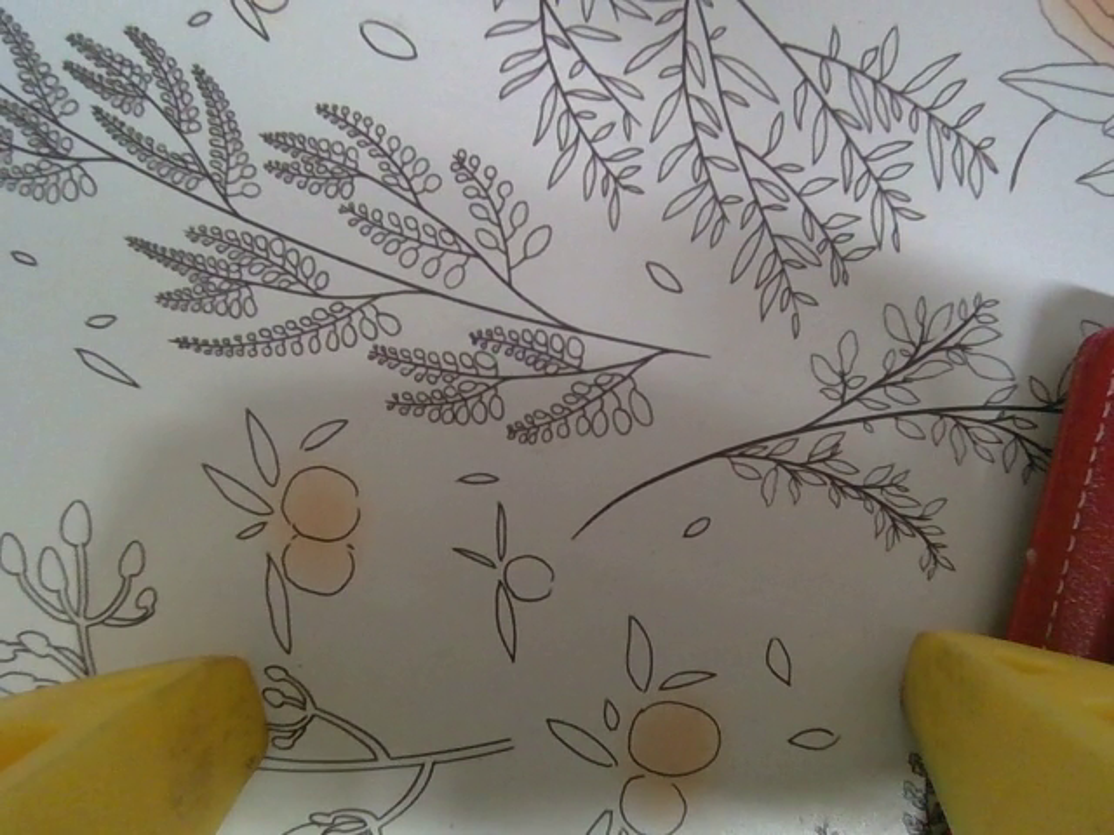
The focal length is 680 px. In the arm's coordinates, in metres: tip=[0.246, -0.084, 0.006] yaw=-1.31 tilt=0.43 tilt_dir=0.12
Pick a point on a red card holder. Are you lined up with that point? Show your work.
Red card holder: pixel (1066, 595)
Where the gripper would land: (576, 666)
Offset right in the image ≈ 0.064 m
Offset up in the image ≈ 0.010 m
Image right, in the arm's axes = (cos(yaw), sin(yaw)) = (cos(-1.31), sin(-1.31)) = (0.258, -0.966)
Image up, in the arm's axes = (-sin(yaw), cos(yaw)) = (0.966, 0.258)
Move = offset right * image right + offset up * image up = 0.064 * (0.258, -0.966) + 0.010 * (0.966, 0.258) = (0.026, -0.059) m
Goal = tip + move = (0.246, -0.084) + (0.026, -0.059) = (0.272, -0.143) m
Length of the move = sqrt(0.026^2 + (-0.059)^2) = 0.064 m
Lined up (within 0.02 m)? 0.064 >= 0.02, so no
